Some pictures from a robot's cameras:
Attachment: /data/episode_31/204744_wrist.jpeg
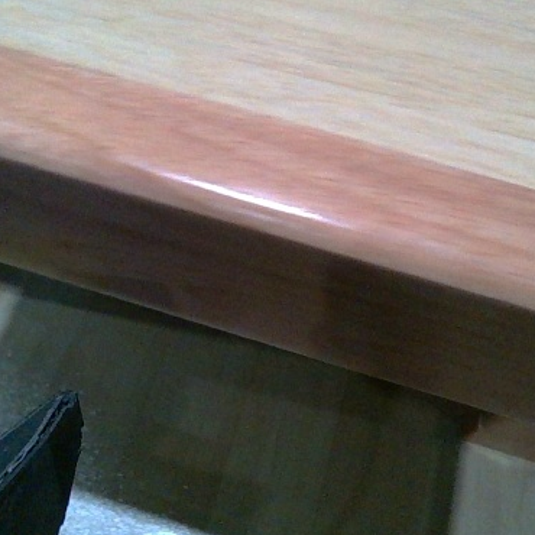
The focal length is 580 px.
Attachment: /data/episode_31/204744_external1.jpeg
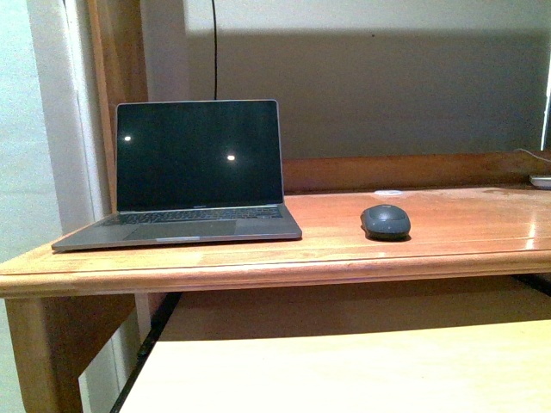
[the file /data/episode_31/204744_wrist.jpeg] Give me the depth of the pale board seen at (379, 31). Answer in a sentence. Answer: I'd estimate 12.9 centimetres.
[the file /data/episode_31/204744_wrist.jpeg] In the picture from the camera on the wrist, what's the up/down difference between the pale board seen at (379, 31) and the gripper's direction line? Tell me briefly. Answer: 5.4 centimetres up in the tool frame.
